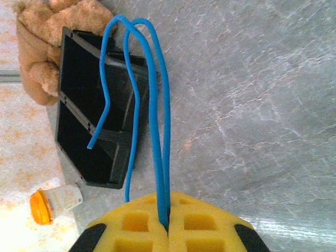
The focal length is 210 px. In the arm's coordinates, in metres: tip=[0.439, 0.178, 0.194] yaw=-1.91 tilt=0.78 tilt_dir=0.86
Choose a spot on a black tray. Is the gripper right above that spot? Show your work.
Black tray: pixel (90, 110)
Spot straight below the gripper: (281, 133)
Error right in the image ≈ -0.283 m
Error up in the image ≈ 0.007 m
Image right, in the arm's axes = (cos(yaw), sin(yaw)) = (cos(-1.91), sin(-1.91)) = (-0.333, -0.943)
Image up, in the arm's axes = (-sin(yaw), cos(yaw)) = (0.943, -0.333)
Move = error right × image right + error up × image up = -0.283 × (-0.333, -0.943) + 0.007 × (0.943, -0.333) = (0.101, 0.265) m
New position = tip + move = (0.439, 0.178) + (0.101, 0.265) = (0.540, 0.443) m
Length of the move = √(0.101² + 0.265²) = 0.284 m
Lined up (within 0.02 m)? 0.284 ≥ 0.02, so no
